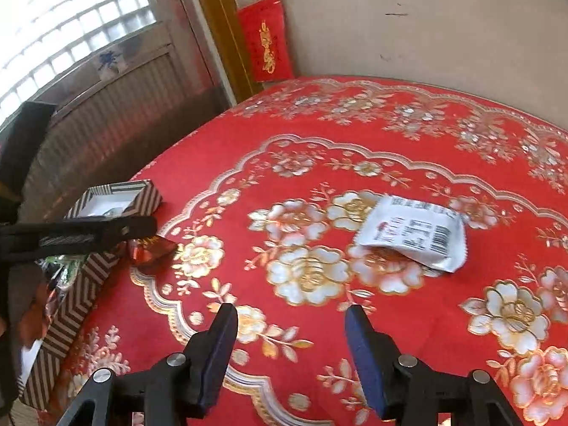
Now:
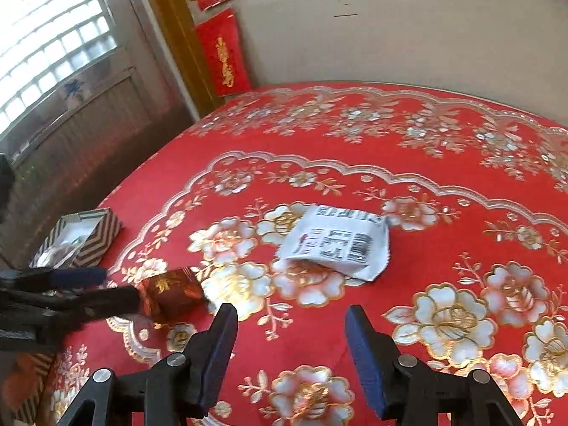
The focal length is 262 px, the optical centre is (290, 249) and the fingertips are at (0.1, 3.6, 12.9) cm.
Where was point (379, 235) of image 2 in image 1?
[455, 229]
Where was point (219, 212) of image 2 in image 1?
[281, 193]
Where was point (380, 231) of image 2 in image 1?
[455, 226]
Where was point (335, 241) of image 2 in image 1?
[417, 231]
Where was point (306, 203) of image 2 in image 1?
[376, 192]
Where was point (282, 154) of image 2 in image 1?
[342, 142]
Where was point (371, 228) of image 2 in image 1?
[448, 222]
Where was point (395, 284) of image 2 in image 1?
[468, 277]
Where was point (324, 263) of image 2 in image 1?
[406, 251]
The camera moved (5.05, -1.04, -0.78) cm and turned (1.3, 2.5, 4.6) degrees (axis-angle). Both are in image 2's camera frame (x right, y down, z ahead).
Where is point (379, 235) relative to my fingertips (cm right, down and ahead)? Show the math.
Same point in image 1: (455, 229)
Lens distortion: too large to triangulate
Depth by eye ≈ 17.7 cm
Right of the camera ≈ 6.3 cm
Down from the camera ≈ -1.0 cm
From the fingertips = (right, down, depth) − fingertips = (6.3, -1.0, 17.7) − (0.1, 3.6, 12.9) = (6.2, -4.6, 4.8) cm
Would closing now pinch that exact spot? no
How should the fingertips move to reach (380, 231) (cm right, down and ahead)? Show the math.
Same point in image 1: (455, 226)
Lens distortion: too large to triangulate
Depth by eye ≈ 17.8 cm
Right of the camera ≈ 6.4 cm
Down from the camera ≈ -1.2 cm
From the fingertips = (right, down, depth) − fingertips = (6.4, -1.2, 17.8) − (0.1, 3.6, 12.9) = (6.3, -4.8, 4.9) cm
Would closing now pinch that exact spot? no
